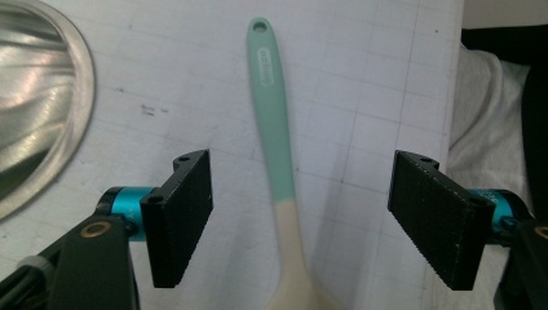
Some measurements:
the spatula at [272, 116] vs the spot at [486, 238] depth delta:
8.2 cm
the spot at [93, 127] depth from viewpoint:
15.4 cm
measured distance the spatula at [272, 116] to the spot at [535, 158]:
18.5 cm
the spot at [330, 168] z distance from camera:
14.6 cm
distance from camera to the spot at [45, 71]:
15.7 cm
